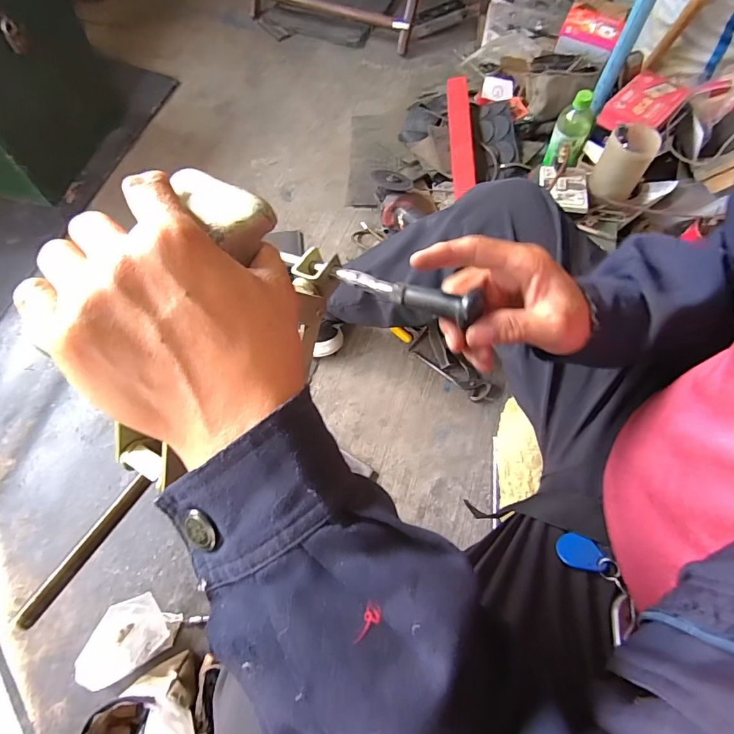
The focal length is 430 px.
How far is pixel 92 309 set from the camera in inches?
6.94

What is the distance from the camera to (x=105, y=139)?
107.7 cm

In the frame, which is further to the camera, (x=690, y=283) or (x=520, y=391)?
(x=520, y=391)

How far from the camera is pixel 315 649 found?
16.2 cm

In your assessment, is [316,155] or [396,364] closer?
[396,364]

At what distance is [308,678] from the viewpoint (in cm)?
15.9

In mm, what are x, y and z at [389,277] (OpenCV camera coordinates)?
(35, -134, 660)

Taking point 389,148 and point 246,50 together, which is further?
point 246,50

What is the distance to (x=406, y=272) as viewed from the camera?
636 millimetres

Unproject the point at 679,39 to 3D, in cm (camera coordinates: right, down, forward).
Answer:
(57.9, -60.5, 81.6)

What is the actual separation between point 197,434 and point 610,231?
81.6cm

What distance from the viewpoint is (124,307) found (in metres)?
0.180

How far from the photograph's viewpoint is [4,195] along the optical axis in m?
1.016

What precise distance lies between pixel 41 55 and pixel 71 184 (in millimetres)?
238

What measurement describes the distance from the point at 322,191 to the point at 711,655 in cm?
108.8

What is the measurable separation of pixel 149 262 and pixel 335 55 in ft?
4.549

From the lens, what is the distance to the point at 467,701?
0.184m

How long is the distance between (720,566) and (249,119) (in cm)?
132.5

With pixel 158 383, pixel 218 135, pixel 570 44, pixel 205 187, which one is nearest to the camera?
pixel 158 383

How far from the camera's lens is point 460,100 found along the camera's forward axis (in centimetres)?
97.7

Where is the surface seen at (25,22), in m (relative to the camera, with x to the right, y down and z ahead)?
(-0.639, -0.644, 0.846)

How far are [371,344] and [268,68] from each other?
0.942 meters

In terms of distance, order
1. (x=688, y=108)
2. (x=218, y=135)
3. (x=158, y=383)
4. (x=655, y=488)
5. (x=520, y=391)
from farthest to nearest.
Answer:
(x=218, y=135) → (x=688, y=108) → (x=520, y=391) → (x=655, y=488) → (x=158, y=383)
